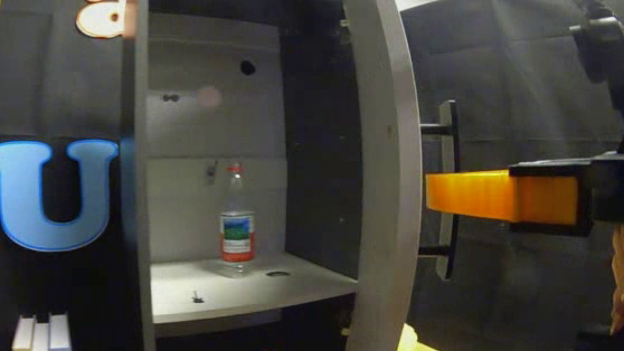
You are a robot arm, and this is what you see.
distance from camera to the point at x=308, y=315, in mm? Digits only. 705
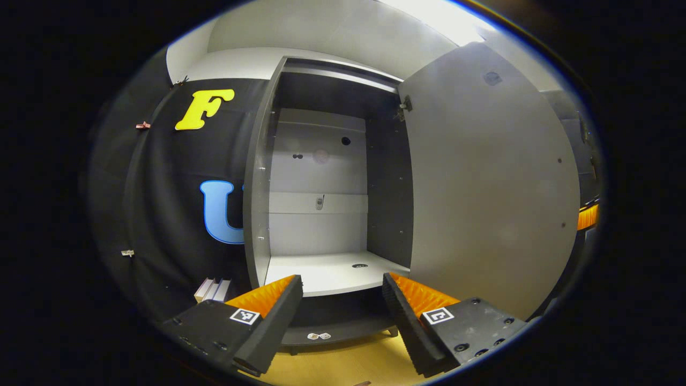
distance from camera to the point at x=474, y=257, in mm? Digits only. 213
